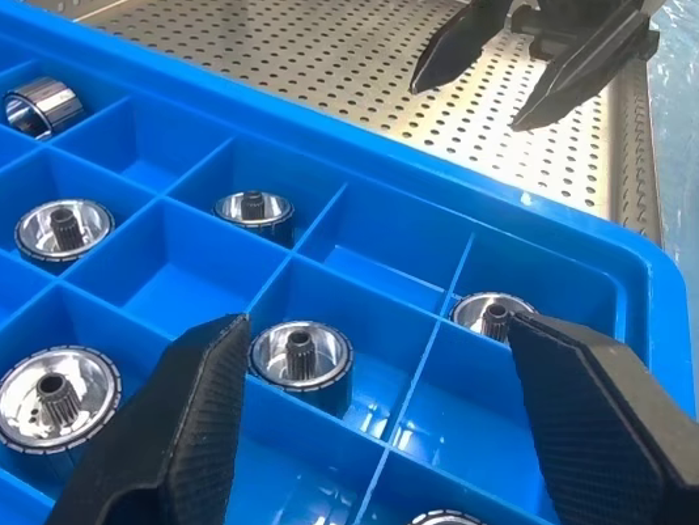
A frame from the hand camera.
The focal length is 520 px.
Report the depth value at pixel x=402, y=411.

14.9 cm

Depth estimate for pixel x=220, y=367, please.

8.3 cm

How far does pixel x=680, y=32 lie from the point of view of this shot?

58.7 cm

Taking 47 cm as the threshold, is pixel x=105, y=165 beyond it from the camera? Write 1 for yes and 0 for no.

0

